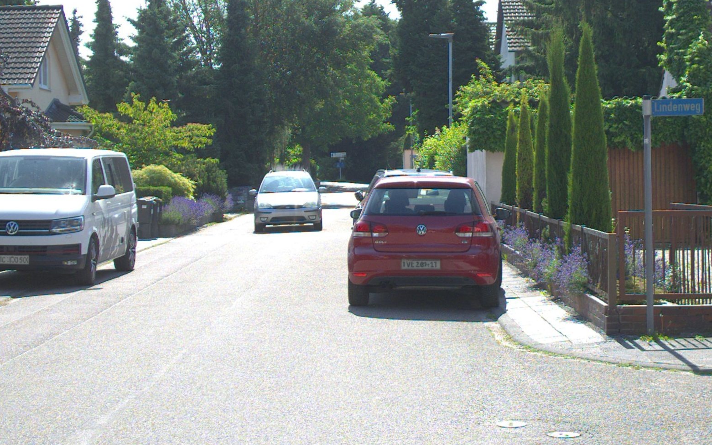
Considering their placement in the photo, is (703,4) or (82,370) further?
(703,4)

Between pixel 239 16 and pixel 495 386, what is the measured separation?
5346 cm

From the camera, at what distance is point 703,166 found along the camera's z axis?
1159 inches

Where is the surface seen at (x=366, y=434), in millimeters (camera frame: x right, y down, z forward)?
(63, 1245, 9276)

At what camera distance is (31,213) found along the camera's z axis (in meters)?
21.4

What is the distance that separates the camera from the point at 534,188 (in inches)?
922

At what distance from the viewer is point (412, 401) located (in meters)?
10.6

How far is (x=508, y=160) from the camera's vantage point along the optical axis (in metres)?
29.3

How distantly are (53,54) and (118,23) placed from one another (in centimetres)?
1530

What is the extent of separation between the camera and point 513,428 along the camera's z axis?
376 inches

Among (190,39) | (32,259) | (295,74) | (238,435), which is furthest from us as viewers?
(295,74)

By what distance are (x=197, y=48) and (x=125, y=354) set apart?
4999 centimetres

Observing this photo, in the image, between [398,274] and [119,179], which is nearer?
[398,274]

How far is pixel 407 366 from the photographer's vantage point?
1252cm

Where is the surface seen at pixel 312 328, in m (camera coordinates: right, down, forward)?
(-0.42, 1.04, 15.37)

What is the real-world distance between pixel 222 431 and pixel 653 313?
6008 millimetres

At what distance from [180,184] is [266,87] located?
21288mm

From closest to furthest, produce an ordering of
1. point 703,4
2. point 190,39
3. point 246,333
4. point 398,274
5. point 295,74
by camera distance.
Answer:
point 246,333
point 398,274
point 703,4
point 190,39
point 295,74

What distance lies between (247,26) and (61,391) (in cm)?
5294

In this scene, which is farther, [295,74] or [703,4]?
[295,74]

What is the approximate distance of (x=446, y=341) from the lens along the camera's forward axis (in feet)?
47.1

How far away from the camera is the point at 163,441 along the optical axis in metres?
9.10

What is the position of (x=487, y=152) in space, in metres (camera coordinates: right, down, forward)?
(2.81, -1.48, 33.30)
